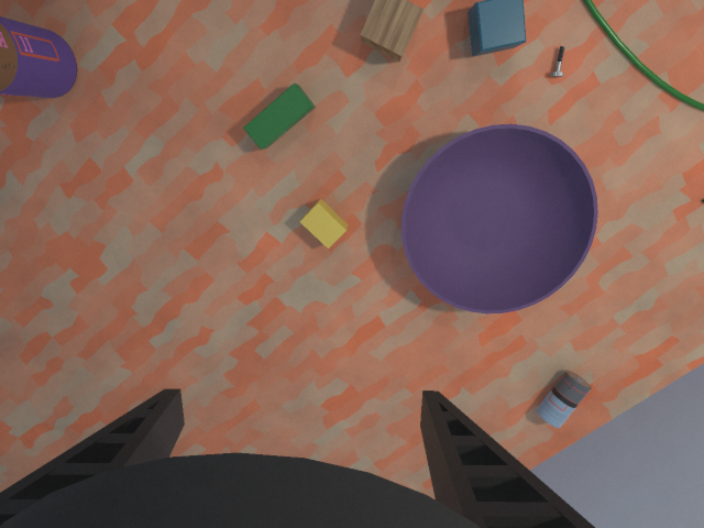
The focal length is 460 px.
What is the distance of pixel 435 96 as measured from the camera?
1.229 feet

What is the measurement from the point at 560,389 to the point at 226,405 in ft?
1.092

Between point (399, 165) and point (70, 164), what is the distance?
29.1 cm

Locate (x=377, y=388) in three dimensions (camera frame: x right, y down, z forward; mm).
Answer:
(26, 126, 461)

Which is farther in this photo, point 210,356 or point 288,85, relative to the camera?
point 210,356

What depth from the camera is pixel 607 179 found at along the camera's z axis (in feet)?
1.277

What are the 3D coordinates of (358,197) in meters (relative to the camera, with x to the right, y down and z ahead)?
(0.005, -0.059, 0.403)

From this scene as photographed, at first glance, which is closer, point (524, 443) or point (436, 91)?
point (436, 91)

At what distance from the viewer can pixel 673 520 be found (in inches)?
19.07

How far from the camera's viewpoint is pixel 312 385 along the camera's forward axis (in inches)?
18.22

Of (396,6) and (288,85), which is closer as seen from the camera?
(396,6)

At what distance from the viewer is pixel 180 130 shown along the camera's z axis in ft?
1.285

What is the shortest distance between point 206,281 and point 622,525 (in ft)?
1.748

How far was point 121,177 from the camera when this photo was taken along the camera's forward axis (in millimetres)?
406

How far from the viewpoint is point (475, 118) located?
379mm

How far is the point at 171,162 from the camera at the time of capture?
40.0 cm

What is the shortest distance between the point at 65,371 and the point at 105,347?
0.055 metres
